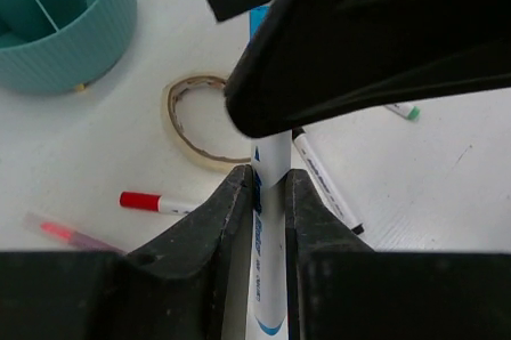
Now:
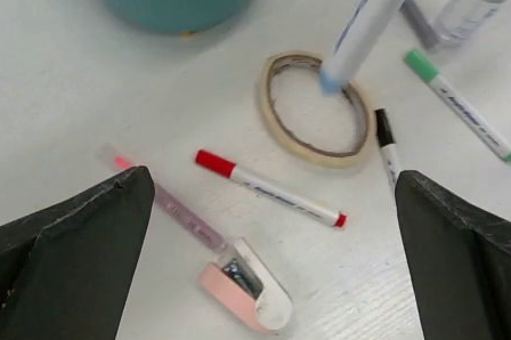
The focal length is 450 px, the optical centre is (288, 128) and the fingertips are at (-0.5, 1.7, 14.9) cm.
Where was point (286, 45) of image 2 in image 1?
[179, 70]
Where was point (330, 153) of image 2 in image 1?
[243, 159]
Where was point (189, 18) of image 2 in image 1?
[77, 72]
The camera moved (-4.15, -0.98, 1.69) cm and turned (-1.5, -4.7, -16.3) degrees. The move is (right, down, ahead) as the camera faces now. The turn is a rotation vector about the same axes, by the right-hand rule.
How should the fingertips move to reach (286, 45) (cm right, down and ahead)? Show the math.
Match in image 1: (179, 70)
Lens distortion: small
With the camera's turn undone = (179, 70) rotated by (1.5, 4.7, 16.3) degrees = (238, 36)
Parallax in x = 238 - 286 = -48 px
Pixels from centre = 238 - 288 = -50 px
Depth = (focal length * move right - pixels from centre * move ahead) / parallax = (450 * (-4.15) - (-50) * 1.69) / (-48) = (-1867.5 - (-84.5)) / (-48) = -1783 / (-48) = 37.1 cm
Right of the camera = (x - centre x) * depth / focal length = (286 - 288) * 37.1 / 450 = -0.2 cm
Down from the camera = (y - centre y) * depth / focal length = (45 - 128) * 37.1 / 450 = -6.8 cm
Offset = (right, down, depth) - fingertips = (-0.2, -6.8, 37.1) - (-0.5, 1.7, 14.9) = (0.3, -8.5, 22.2) cm
Would the fingertips close on that exact spot? no
